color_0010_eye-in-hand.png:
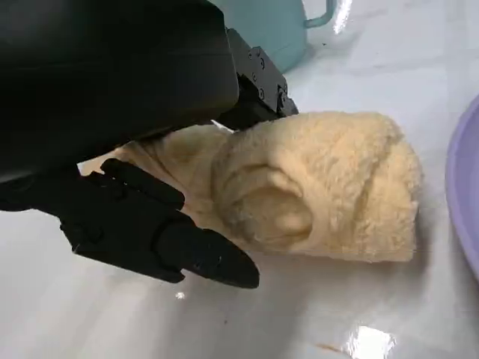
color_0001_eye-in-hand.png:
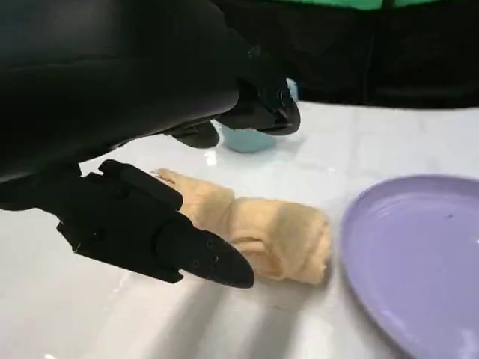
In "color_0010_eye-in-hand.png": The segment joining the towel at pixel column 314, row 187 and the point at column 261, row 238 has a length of 3.2 cm.
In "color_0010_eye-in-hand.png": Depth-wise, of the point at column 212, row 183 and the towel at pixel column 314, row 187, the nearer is the towel at pixel column 314, row 187.
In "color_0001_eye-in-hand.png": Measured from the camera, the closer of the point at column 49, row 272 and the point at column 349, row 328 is the point at column 349, row 328.
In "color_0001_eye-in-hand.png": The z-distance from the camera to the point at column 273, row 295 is 24.3 cm.
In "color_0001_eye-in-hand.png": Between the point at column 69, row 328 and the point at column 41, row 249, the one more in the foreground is the point at column 69, row 328.
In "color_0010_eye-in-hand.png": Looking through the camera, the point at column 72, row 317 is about 19.0 cm away.
